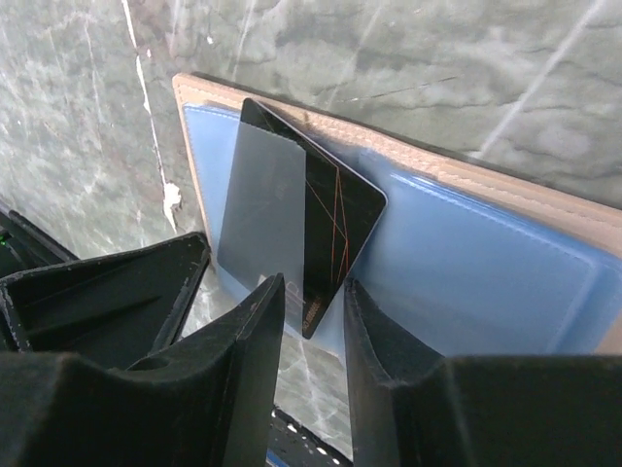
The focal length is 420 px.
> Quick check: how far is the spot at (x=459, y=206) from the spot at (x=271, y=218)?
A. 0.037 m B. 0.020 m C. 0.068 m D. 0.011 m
C.
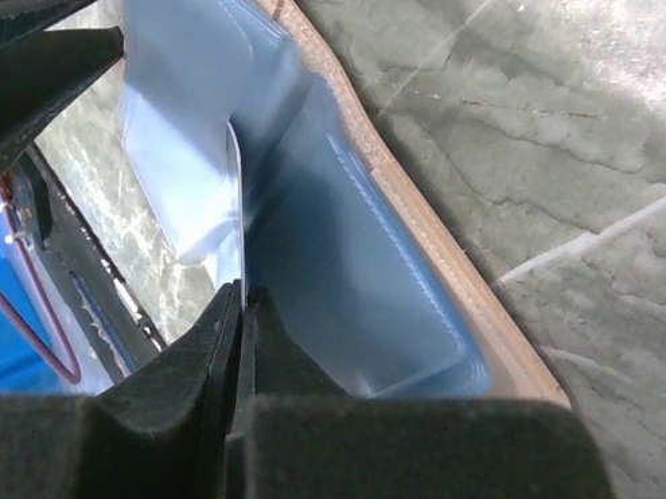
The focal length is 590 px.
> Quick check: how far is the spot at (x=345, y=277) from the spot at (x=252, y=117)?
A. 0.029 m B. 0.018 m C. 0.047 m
C.
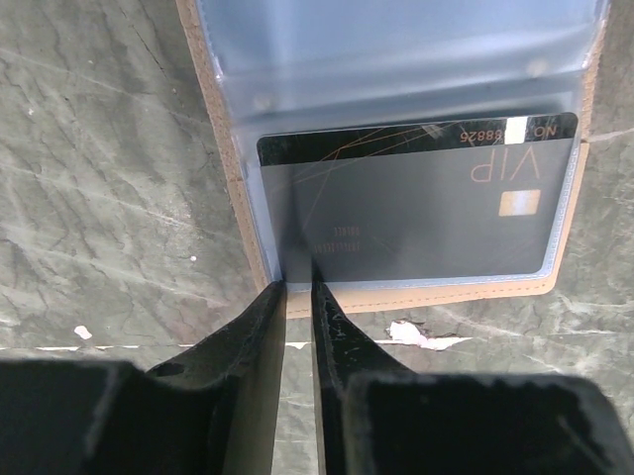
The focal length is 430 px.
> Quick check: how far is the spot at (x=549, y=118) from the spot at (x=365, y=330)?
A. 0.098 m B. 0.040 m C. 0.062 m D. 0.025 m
A.
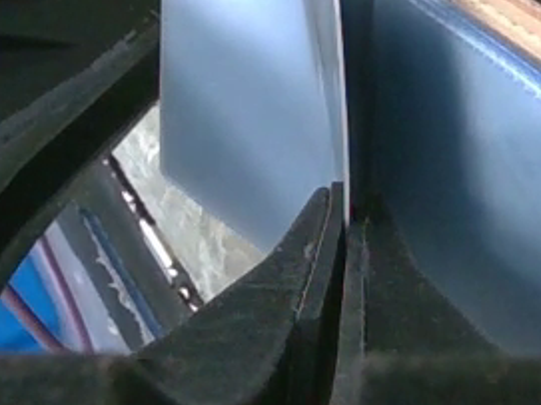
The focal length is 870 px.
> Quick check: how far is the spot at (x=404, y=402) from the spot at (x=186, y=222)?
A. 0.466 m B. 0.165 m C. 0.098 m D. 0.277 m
D.
